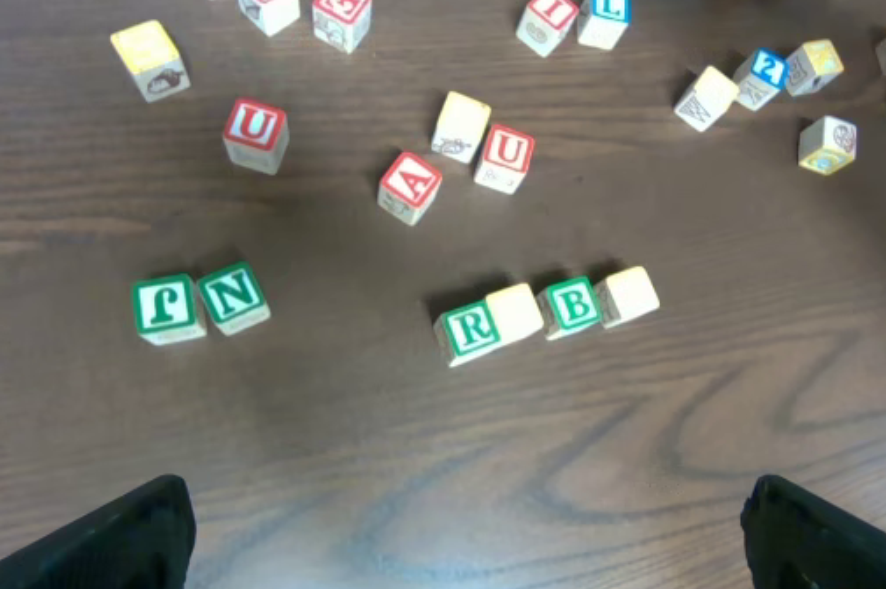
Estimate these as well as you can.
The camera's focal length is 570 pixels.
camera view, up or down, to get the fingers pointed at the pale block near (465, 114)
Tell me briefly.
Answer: Up.
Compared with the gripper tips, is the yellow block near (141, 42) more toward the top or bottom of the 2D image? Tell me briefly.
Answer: The yellow block near (141, 42) is nearer the top of the 2D image than the gripper tips.
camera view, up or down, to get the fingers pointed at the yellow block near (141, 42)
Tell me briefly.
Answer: Up.
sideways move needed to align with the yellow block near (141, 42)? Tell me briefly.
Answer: I'd say 19.5 cm left.
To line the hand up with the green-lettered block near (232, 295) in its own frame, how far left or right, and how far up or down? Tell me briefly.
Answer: It's 12.8 cm left and 6.1 cm down.
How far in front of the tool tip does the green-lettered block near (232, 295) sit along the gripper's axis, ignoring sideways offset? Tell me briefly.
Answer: 21.6 cm from the fingertips.
